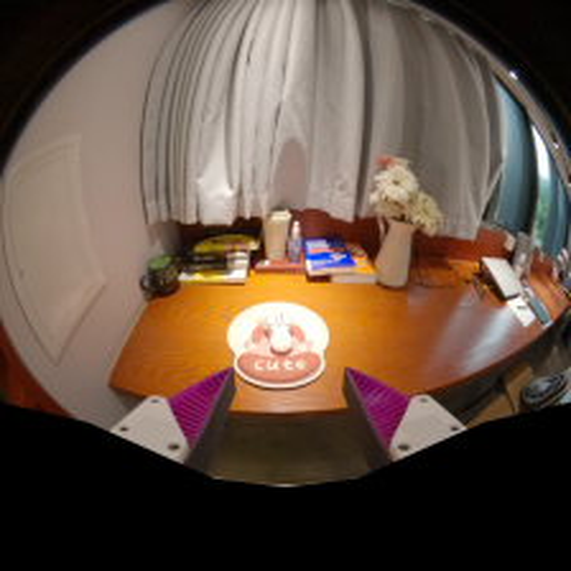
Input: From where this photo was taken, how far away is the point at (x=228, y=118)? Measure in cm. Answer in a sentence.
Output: The estimated depth of the point at (x=228, y=118) from the camera is 43.3 centimeters.
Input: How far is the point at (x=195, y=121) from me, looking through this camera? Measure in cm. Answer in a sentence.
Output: The depth of the point at (x=195, y=121) is 40.8 centimeters.
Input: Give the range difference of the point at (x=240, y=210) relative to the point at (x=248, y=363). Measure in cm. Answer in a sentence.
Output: The depth gap between the point at (x=248, y=363) and the farther point at (x=240, y=210) is 15.6 centimeters.
